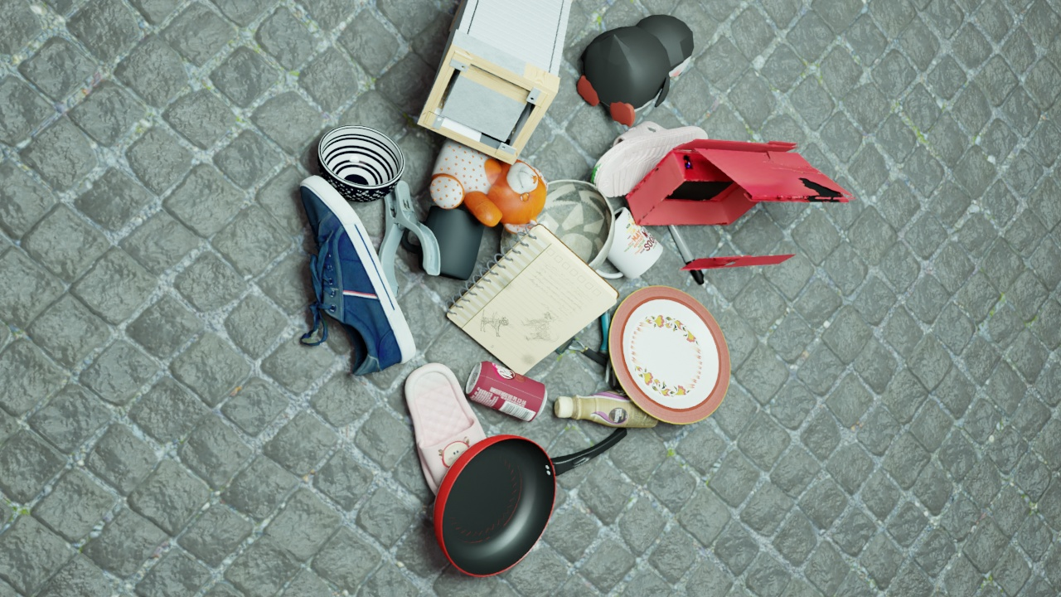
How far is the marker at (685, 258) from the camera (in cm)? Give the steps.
Edges: (668, 225), (703, 284)
Real span across the view ≈ 11.4 cm
Span in pixels = √((703 - 668)² + (284 - 225)²) = 69 px
Focal length ≈ 760 px
Distance = focal length · real span / span in pixels = 760 · 11.4 / 69 = 125.6 cm
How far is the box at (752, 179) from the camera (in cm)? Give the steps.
Edges: (626, 199), (849, 191)
Real span across the view ≈ 32.5 cm
Span in pixels = √((849 - 626)² + (199 - 191)²) = 223 px
Distance = focal length · real span / span in pixels = 760 · 32.5 / 223 = 110.8 cm
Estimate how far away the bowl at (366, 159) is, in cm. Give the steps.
Edges: (318, 162), (404, 162)
Real span across the view ≈ 12.4 cm
Span in pixels = 404 - 318 = 86 px
Distance = focal length · real span / span in pixels = 760 · 12.4 / 86 = 109.6 cm
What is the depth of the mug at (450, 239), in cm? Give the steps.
Edges: (404, 233), (465, 280)
Real span across the view ≈ 11.5 cm
Span in pixels = √((465 - 404)² + (280 - 233)²) = 77 px
Distance = focal length · real span / span in pixels = 760 · 11.5 / 77 = 113.5 cm
